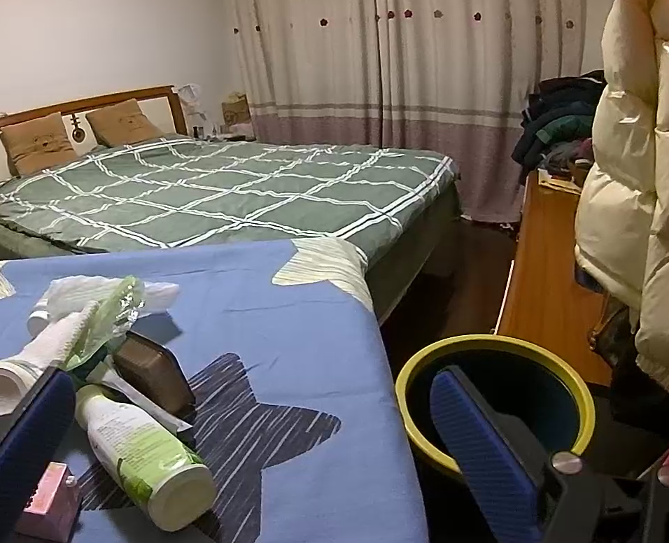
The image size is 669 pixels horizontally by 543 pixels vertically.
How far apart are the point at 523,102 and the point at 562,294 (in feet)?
7.225

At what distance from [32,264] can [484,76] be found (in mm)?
2847

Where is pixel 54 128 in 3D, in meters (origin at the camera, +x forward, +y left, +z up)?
(2.078, 1.650, 0.865)

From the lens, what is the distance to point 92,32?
2.263m

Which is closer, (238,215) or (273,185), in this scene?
(238,215)

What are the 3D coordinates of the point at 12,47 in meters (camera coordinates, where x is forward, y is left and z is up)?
(1.794, 1.887, 1.376)

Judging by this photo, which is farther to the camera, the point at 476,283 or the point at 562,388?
the point at 476,283

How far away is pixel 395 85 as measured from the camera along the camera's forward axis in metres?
2.883

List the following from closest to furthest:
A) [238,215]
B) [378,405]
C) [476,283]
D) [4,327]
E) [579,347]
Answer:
[378,405]
[4,327]
[579,347]
[238,215]
[476,283]

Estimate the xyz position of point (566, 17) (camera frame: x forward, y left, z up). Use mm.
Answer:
(2232, -1670, 1639)

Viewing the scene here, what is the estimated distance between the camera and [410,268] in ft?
5.368

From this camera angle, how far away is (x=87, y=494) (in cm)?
25.2

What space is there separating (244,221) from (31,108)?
6.221 ft

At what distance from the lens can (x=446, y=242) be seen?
2794mm

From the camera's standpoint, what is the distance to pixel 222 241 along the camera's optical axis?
1.179 m

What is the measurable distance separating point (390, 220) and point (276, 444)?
1.112 meters

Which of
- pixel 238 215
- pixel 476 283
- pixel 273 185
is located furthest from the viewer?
pixel 476 283

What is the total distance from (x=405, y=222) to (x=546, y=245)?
1.603 feet

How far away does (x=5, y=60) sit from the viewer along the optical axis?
1.785 meters

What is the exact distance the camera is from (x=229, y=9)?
10.476 ft

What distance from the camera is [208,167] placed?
2.185 meters

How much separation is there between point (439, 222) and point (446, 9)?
167.3 centimetres

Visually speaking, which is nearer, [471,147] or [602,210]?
[602,210]
